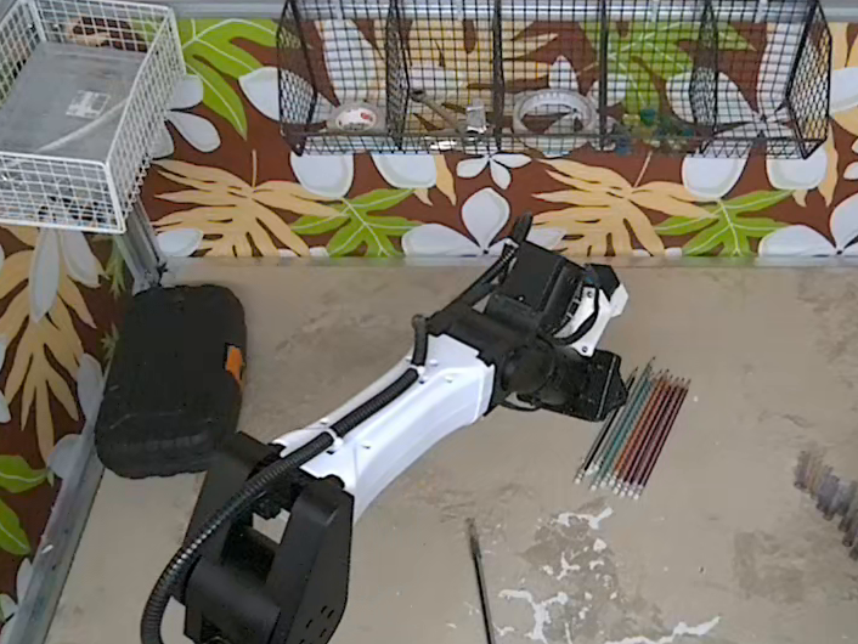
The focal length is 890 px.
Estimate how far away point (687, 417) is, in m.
1.07
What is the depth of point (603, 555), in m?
0.96
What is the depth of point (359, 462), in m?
0.55
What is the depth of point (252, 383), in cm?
110.2
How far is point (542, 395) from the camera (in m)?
0.80
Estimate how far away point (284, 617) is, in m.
0.52
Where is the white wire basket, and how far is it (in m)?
(29, 142), 0.830 m
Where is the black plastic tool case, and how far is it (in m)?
(173, 388), 1.019 m
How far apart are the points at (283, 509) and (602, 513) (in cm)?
49.6
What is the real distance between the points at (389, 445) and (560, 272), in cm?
24.8
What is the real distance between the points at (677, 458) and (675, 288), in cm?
28.1
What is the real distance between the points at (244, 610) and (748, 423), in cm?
69.4
